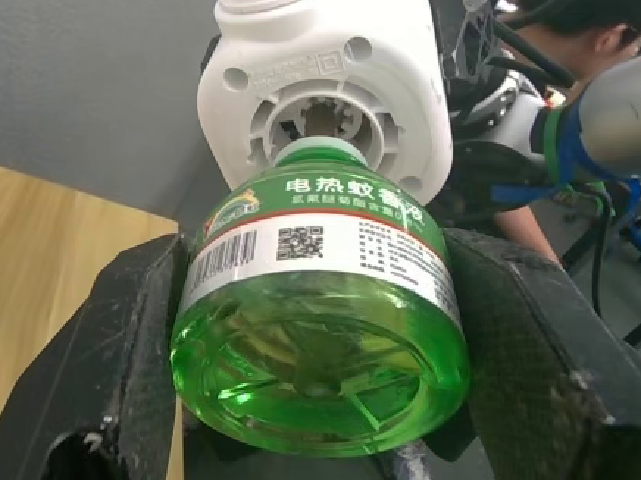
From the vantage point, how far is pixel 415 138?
0.124 meters

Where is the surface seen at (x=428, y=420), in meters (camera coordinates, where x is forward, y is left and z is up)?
(0.089, -0.015, -0.026)

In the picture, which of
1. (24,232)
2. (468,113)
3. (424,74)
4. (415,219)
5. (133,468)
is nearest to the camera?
(133,468)

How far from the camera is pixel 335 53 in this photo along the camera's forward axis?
0.107 m

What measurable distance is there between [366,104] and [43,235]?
41.8 cm

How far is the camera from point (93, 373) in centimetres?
6.1

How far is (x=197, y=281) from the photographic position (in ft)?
0.263

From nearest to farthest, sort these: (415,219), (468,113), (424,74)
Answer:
(415,219)
(424,74)
(468,113)

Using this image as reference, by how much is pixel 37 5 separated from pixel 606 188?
583 millimetres

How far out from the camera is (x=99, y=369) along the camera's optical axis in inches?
2.42

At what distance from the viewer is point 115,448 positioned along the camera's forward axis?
0.057 meters

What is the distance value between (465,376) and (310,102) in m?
0.062

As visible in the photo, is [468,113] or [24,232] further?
[24,232]

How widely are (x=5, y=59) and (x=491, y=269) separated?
0.705 meters

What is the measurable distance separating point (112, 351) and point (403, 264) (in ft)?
0.122

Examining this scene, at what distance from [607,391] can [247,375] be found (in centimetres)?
4.5

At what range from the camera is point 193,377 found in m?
0.083

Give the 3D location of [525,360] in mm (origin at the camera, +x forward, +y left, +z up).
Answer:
(71, -23, -14)

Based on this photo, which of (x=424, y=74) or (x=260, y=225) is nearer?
(x=260, y=225)

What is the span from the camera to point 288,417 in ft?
0.300

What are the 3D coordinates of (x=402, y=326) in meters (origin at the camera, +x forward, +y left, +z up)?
(0.075, -0.010, -0.011)

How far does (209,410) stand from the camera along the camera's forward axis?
8.9 cm

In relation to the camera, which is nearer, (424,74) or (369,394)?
(369,394)
